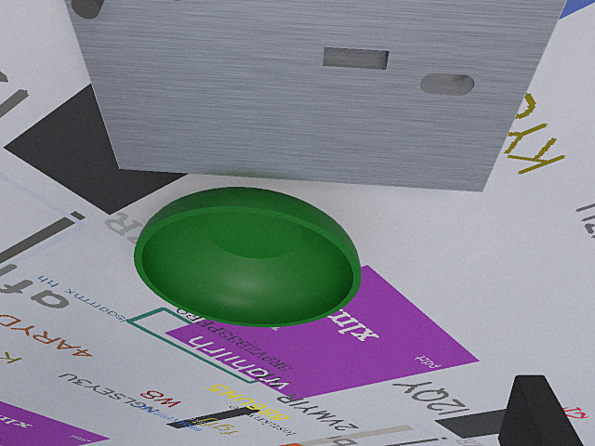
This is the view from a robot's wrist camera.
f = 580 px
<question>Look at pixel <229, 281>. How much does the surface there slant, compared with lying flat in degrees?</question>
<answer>~33 degrees</answer>
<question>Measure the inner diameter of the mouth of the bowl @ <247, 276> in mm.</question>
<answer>~80 millimeters</answer>
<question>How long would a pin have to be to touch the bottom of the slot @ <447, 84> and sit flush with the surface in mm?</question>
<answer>~6 millimeters</answer>
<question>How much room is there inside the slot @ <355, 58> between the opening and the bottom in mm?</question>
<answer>~8 millimeters</answer>
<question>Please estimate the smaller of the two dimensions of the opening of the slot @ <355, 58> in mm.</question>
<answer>~6 millimeters</answer>
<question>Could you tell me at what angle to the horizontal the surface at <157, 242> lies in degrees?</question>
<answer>~49 degrees</answer>
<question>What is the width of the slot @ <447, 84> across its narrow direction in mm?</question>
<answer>~7 millimeters</answer>
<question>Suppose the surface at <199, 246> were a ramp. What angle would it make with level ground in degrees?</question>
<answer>~22 degrees</answer>
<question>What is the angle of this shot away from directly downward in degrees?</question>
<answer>~54 degrees</answer>
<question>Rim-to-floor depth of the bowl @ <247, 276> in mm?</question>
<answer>~21 millimeters</answer>
